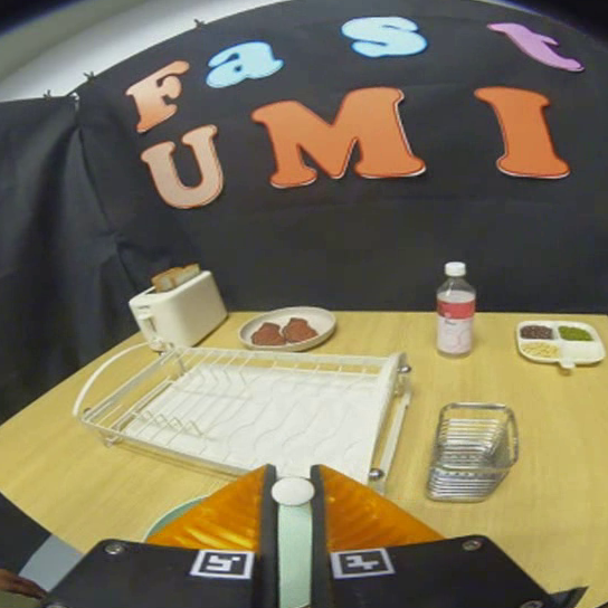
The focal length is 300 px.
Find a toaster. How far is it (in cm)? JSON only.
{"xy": [180, 314], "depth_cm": 68.9}
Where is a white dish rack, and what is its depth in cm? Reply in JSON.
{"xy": [240, 409], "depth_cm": 47.9}
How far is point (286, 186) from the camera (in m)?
0.781
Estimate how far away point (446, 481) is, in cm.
24.9
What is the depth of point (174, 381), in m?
0.588
